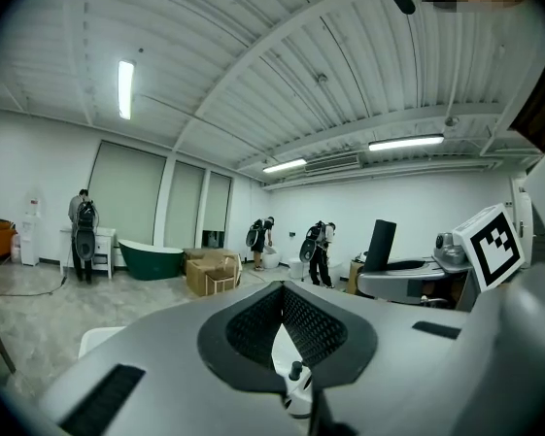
Is the spot at x=260, y=88 further back in the scene than the spot at x=361, y=186?
No
does the spot at x=339, y=225 exceed 6 metres in distance from the camera
No
Estimate the depth separation of the spot at x=319, y=248 relative to the spot at x=294, y=90.
It's 1.36 metres farther away.
Between the spot at x=293, y=84 and the spot at x=157, y=210, how much farther out is the latter?
The spot at x=157, y=210 sits 1.43 metres further back.
How far apart, point to point, are the spot at x=339, y=225 and the spot at x=319, y=248?
~1.12 metres
how far apart the spot at x=294, y=90 and the spot at x=157, y=210
roughly 3.44 metres
Report the point-to-point distance between the spot at x=293, y=84 and the spot at x=361, y=186.
roughly 2.84 metres
